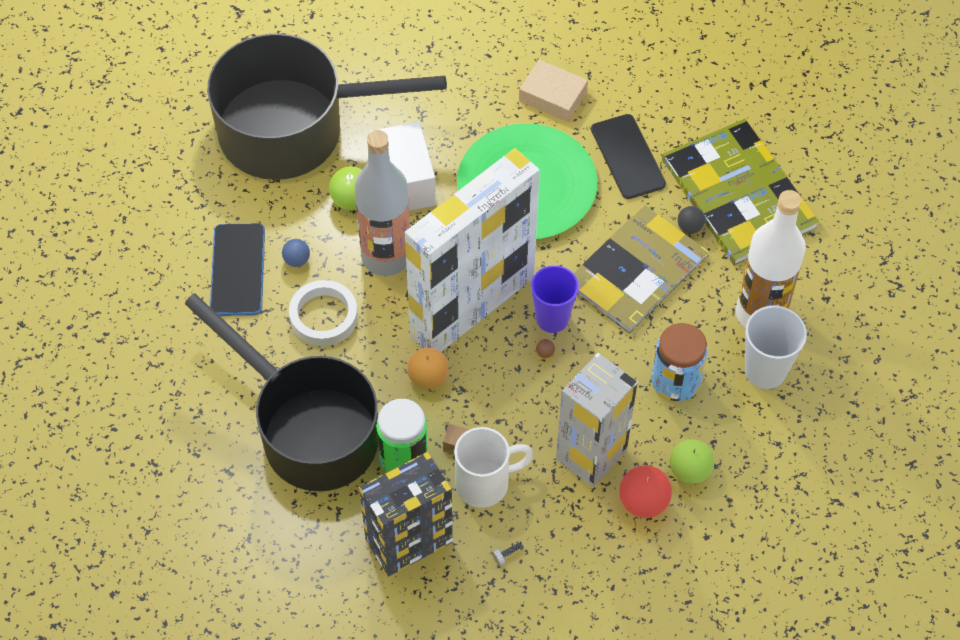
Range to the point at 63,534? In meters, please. 2.68 m
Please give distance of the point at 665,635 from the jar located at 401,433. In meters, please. 0.45 m
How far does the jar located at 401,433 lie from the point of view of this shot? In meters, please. 2.63 m
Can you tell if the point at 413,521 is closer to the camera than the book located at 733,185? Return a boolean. True
